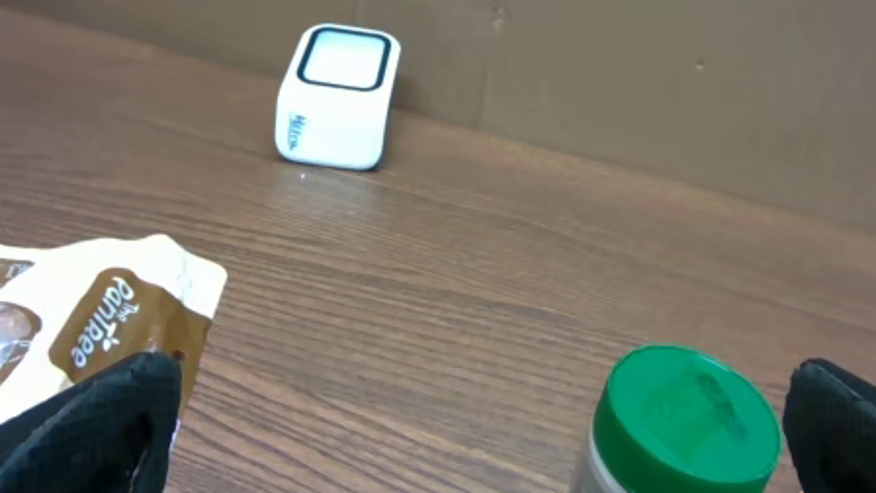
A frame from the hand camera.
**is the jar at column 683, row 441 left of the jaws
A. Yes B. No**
B.

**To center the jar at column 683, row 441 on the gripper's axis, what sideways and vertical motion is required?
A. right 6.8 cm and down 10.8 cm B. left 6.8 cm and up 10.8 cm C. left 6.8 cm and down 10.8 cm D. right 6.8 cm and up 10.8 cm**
A.

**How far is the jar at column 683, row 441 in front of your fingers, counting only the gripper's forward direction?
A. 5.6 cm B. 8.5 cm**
B.

